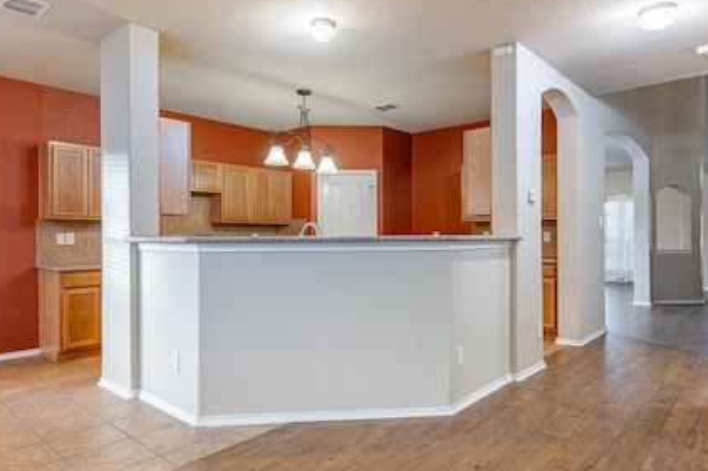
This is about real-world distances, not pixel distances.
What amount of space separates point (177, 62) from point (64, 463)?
3311 mm

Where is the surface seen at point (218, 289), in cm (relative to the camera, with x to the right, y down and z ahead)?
(-82, 33, 298)

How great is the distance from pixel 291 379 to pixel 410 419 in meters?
0.80

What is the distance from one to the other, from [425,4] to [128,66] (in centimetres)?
214

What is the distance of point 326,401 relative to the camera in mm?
3081

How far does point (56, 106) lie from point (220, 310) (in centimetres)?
361

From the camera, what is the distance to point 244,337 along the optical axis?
3014 mm

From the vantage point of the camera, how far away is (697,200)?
25.3 ft

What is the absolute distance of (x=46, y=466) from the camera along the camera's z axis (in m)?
2.48

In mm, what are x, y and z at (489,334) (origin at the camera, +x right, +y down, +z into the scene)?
(1007, 746, 3634)

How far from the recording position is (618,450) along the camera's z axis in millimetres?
2626

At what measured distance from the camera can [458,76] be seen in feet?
15.9

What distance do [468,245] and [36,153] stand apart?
438cm

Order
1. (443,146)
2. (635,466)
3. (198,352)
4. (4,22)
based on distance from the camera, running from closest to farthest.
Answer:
(635,466) < (198,352) < (4,22) < (443,146)

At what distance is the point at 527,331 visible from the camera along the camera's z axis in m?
4.09

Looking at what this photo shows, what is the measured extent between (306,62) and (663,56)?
3077 millimetres

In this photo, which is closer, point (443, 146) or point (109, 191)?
point (109, 191)

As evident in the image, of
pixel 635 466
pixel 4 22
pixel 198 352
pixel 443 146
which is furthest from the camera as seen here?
pixel 443 146

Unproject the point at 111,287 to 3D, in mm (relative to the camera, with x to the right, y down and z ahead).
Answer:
(-1844, 404, 3728)

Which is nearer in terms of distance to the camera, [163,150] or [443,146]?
[163,150]

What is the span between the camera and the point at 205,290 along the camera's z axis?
2.98 m

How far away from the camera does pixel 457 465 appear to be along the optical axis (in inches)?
97.3
